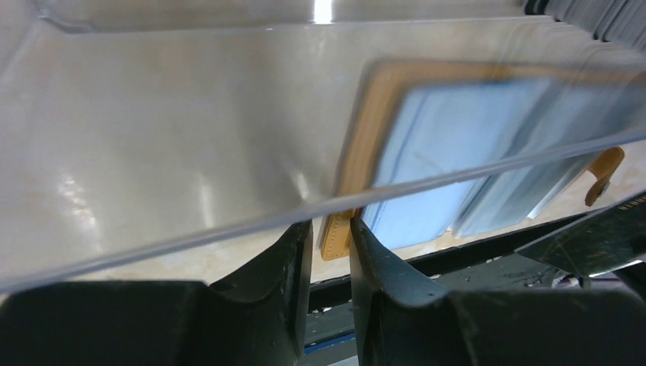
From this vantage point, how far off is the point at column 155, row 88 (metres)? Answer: around 0.085 m
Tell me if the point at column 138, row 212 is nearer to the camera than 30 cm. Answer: yes
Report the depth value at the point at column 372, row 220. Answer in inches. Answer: around 6.2 in
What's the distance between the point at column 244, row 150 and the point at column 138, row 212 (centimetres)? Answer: around 4.2 cm
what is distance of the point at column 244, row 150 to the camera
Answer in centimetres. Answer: around 10.7 cm
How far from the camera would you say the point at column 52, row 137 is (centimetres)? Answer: around 8.4 cm
